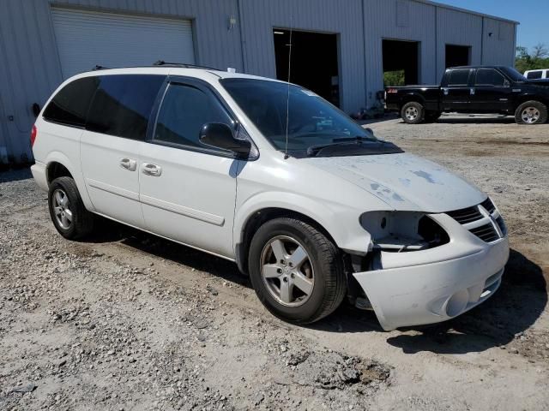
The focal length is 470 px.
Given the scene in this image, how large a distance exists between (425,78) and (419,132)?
12496mm

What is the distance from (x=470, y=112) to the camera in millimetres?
16469

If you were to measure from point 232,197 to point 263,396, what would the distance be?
140 centimetres

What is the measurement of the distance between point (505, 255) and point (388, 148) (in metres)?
1.24

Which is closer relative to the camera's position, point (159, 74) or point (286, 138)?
point (286, 138)

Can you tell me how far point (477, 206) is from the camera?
10.3 feet

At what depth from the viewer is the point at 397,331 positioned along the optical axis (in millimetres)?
3156

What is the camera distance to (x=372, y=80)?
22859 millimetres

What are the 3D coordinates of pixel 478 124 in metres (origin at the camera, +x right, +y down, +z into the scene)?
(7.29, -2.90, 16.72)

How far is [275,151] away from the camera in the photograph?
3287 mm

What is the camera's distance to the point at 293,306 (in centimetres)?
316

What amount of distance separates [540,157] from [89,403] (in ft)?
31.5

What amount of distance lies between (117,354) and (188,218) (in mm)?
1171

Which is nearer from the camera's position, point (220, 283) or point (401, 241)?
point (401, 241)

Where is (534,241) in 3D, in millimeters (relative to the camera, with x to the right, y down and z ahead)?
(2611, 357, 4684)

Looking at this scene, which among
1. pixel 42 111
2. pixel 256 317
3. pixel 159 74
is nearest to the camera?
pixel 256 317

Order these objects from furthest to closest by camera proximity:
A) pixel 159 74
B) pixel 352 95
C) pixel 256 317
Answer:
1. pixel 352 95
2. pixel 159 74
3. pixel 256 317

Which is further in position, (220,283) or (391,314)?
(220,283)

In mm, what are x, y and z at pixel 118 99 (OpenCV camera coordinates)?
(-1468, -999, 4402)

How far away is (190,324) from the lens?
330 cm

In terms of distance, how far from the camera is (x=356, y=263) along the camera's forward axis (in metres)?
2.85

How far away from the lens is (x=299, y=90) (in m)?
4.49

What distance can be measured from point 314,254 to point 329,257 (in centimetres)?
11
